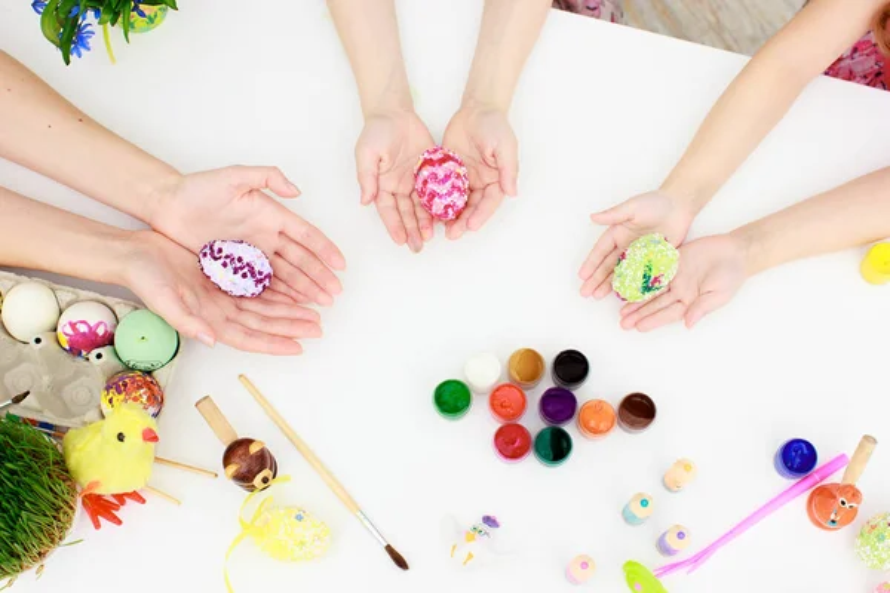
What's the depth to the paintbrush at (x=322, y=472)?
Maybe 30 in.
is the point at (x=432, y=380) closer than 60 in to the camera
yes
Tell me the distance from the viewpoint to the white egg at (x=86, y=328).
Around 31 in.
Need depth of the decorative small egg at (x=442, y=183) from the camera.
I'd say 32 in.
